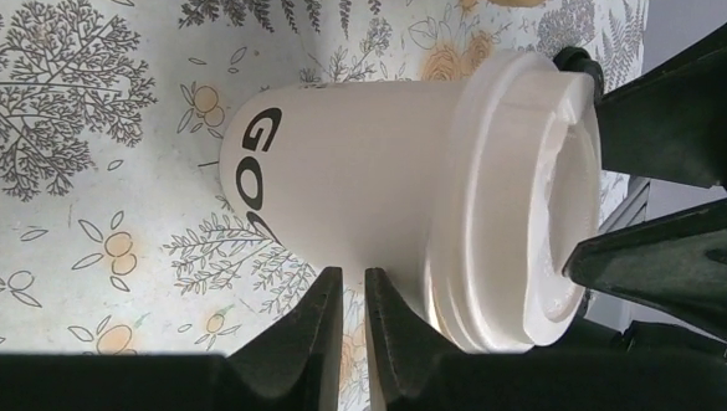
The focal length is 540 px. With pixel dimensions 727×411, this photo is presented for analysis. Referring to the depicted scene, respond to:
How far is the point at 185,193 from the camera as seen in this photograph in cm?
20.3

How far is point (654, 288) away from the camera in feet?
0.485

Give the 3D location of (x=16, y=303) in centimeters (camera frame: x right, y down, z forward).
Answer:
(-10.9, 3.1, 16.7)

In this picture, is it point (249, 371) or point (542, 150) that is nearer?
point (249, 371)

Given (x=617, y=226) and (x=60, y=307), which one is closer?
(x=60, y=307)

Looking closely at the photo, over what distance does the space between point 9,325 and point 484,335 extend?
0.146 m

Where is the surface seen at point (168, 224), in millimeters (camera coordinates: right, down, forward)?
(-73, 7, 200)

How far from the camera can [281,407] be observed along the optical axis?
0.059m

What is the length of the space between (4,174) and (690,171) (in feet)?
0.770

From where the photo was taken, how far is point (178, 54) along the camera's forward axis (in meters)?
0.187

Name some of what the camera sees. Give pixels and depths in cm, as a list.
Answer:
- cup wall (356,165): 15.8 cm

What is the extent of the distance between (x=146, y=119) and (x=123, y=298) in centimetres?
6.5

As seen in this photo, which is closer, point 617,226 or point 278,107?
point 278,107

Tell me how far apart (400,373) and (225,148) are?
0.152 m

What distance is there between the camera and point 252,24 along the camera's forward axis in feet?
0.680

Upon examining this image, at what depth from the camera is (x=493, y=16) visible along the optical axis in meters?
0.334

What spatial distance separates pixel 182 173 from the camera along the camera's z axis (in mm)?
200

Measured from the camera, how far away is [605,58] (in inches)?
19.34
